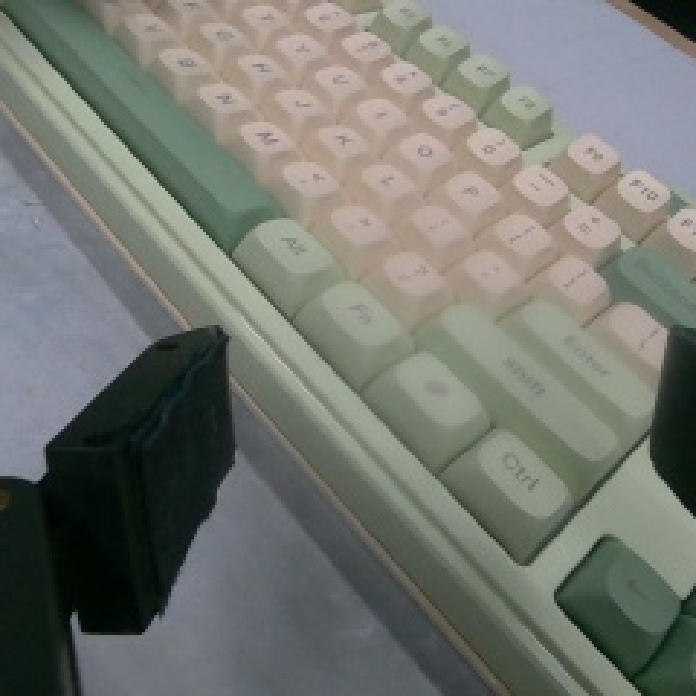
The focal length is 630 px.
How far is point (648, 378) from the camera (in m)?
0.151
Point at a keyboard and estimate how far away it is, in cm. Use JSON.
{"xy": [448, 268], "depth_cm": 15.8}
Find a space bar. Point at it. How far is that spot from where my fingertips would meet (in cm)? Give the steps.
Where the fingertips would meet: at (442, 384), depth ~ 11.2 cm
Space bar: at (213, 187), depth ~ 15.0 cm
Ahead = object depth - fingertip depth = 15.0 - 11.2 = 3.8 cm
Right of the fingertips ~ -5.2 cm
Down from the fingertips ~ -4.5 cm
Straight-line distance = sqrt(ahead**2 + right**2 + down**2) = sqrt(3.8**2 + (-5.2)**2 + (-4.5)**2) = 7.9 cm
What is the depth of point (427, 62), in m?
0.212
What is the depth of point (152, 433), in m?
0.069
